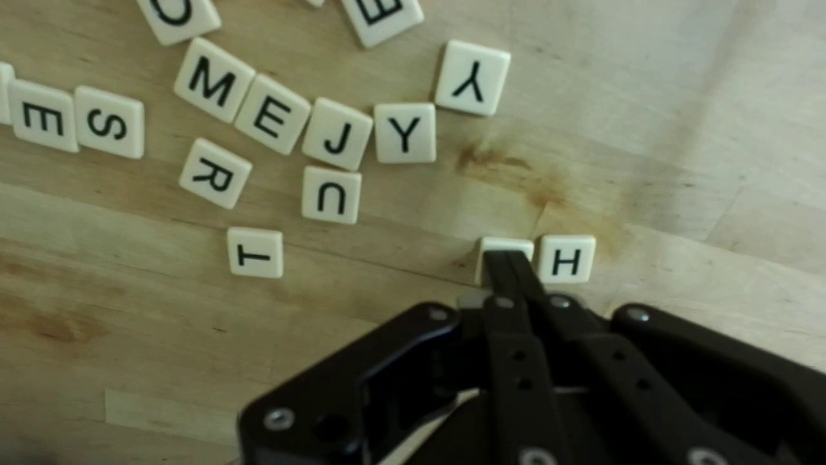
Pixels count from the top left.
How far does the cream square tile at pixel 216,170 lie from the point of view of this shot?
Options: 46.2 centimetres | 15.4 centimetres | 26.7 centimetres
15.4 centimetres

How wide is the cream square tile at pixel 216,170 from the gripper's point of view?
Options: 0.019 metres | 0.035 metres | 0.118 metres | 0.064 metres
0.019 metres

